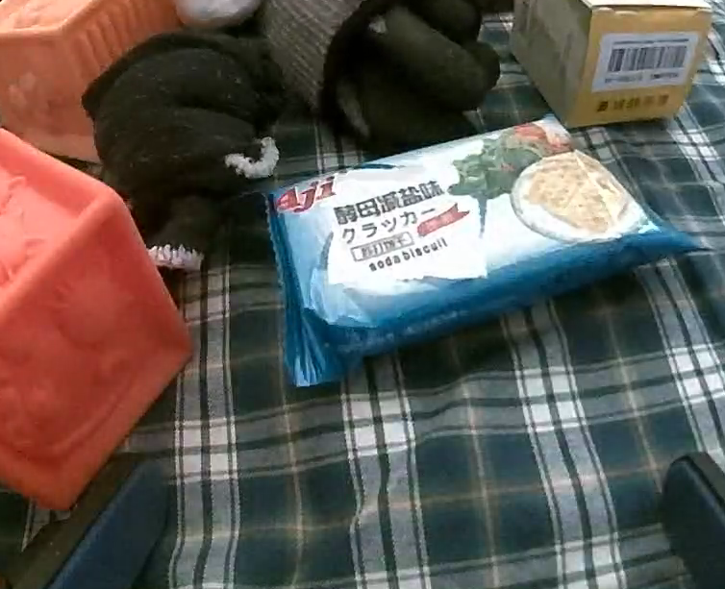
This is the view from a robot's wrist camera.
The direct distance between the surface at [168, 119] and the surface at [701, 118] works out to 16.7 cm.
Of the surface at [0, 292] and the surface at [31, 69], the shallower in depth is the surface at [0, 292].
Relative to the camera, the surface at [584, 18] sits at a depth of 13.9 cm.
Seen from the camera, of the surface at [168, 119] and the surface at [685, 522] the further one is the surface at [168, 119].
